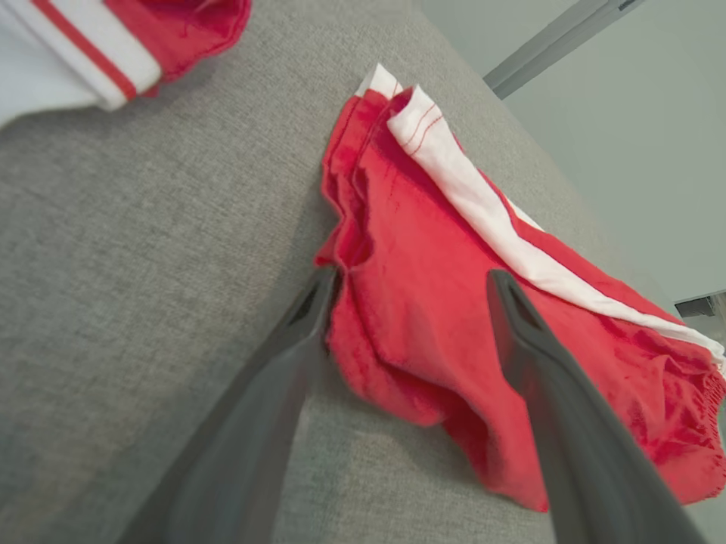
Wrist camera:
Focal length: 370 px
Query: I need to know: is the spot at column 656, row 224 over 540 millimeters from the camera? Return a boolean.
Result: true
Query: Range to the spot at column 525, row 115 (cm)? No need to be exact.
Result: 62 centimeters
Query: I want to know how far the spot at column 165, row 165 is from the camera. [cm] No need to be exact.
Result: 11 centimeters
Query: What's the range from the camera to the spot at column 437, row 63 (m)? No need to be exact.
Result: 0.24 meters
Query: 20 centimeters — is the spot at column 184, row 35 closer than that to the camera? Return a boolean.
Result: true
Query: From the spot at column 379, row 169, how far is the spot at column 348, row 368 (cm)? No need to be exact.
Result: 8 centimeters
